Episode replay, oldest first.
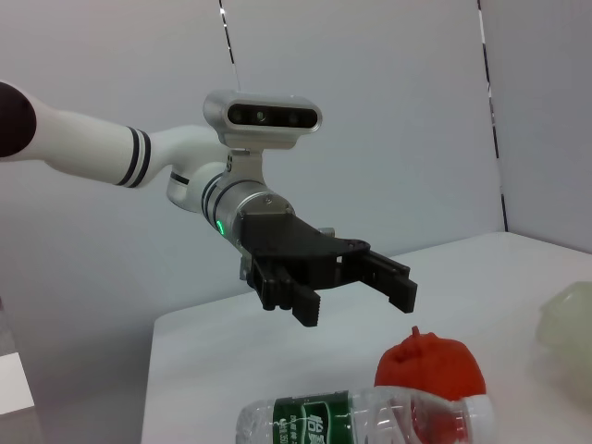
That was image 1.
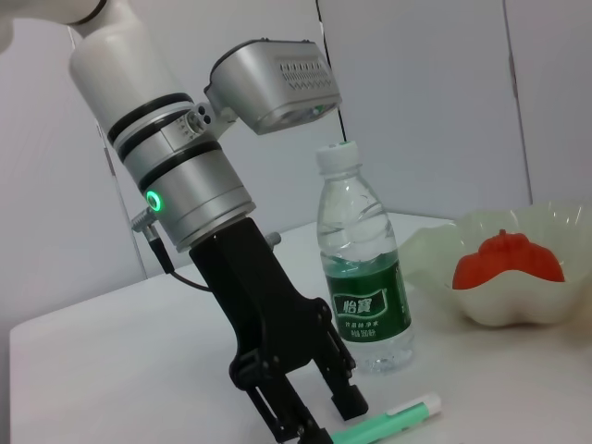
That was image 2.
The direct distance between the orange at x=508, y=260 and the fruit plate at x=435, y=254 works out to 11.5cm.
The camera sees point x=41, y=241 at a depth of 82.3cm.
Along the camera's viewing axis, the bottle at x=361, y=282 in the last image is 41.6cm out.
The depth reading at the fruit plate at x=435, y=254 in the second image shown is 56.1cm.
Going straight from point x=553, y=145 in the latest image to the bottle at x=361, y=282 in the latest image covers 33.7cm.
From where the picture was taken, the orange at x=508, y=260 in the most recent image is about 45.1cm away.
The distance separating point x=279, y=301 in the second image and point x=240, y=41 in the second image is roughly 67.2cm.
